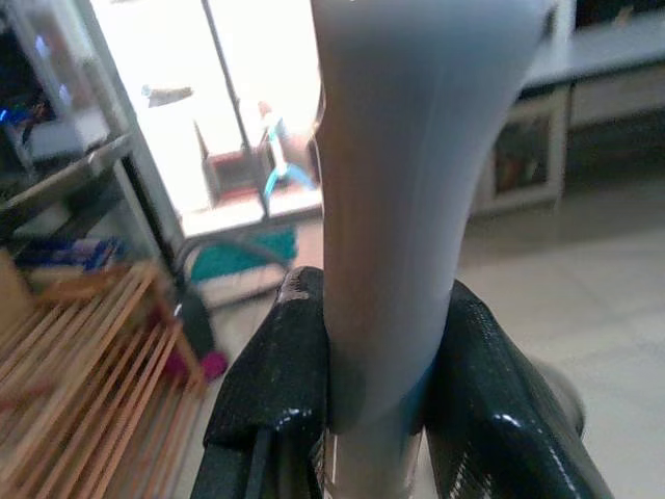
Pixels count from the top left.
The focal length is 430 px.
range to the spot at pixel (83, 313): 84.6 centimetres
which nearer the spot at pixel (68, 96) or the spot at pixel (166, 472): the spot at pixel (166, 472)
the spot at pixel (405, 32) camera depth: 5.0 centimetres
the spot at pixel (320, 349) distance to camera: 6.2 centimetres
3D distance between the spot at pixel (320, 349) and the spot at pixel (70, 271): 112.1 centimetres
